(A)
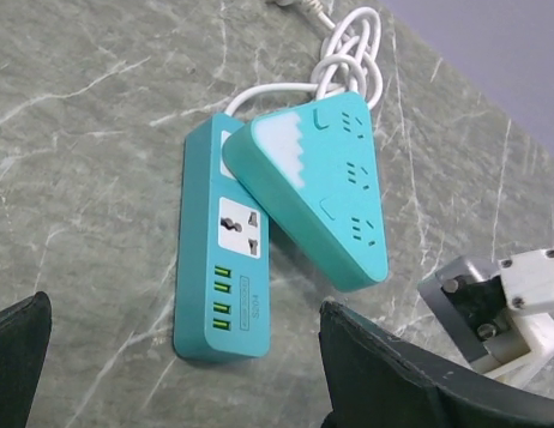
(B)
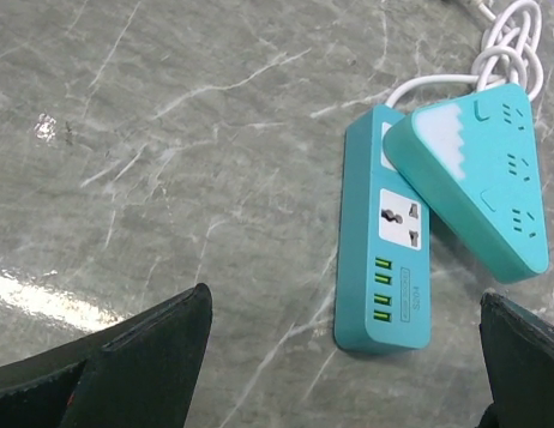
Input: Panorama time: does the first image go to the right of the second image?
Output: Yes.
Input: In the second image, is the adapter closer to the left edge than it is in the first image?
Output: No.
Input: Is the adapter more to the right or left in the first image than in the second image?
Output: Left.
